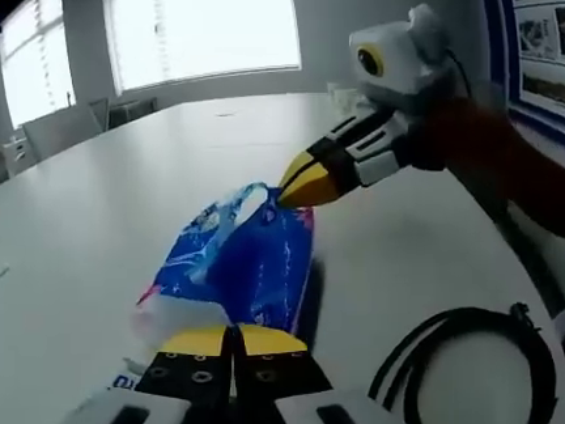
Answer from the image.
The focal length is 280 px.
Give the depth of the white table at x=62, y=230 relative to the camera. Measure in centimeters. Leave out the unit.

29.6

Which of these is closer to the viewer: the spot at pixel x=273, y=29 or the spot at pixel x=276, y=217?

spot at pixel x=276, y=217

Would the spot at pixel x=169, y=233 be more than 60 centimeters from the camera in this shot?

no

